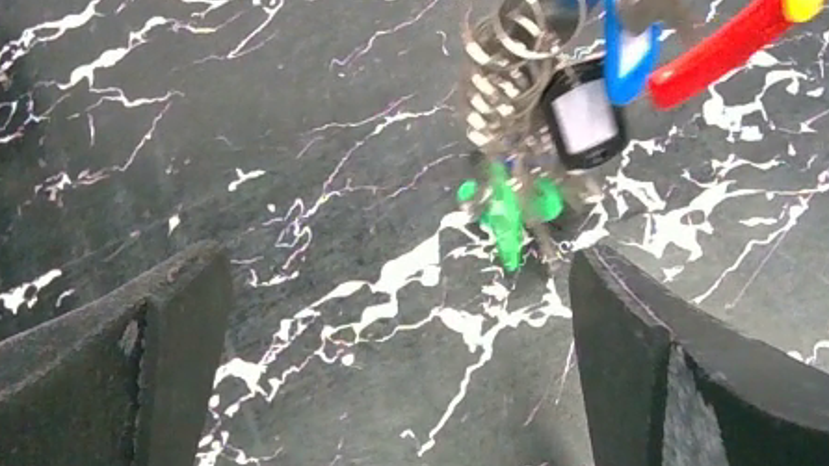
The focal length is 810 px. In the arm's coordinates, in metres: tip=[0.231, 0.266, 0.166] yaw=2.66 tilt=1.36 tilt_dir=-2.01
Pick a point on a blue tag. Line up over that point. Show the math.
Blue tag: pixel (631, 49)
Going straight down, the gripper lands at: (493, 411)
Offset right in the image ≈ 0.050 m
Offset up in the image ≈ 0.055 m
Image right, in the arm's axes = (cos(yaw), sin(yaw)) = (cos(2.66), sin(2.66)) = (-0.886, 0.463)
Image up, in the arm's axes = (-sin(yaw), cos(yaw)) = (-0.463, -0.886)
Move = offset right × image right + offset up × image up = 0.050 × (-0.886, 0.463) + 0.055 × (-0.463, -0.886) = (-0.070, -0.026) m
New position = tip + move = (0.231, 0.266) + (-0.070, -0.026) = (0.161, 0.240) m
Length of the move = √((-0.070)² + (-0.026)²) = 0.075 m
Already lined up (within 0.02 m)? 0.075 ≥ 0.02, so no
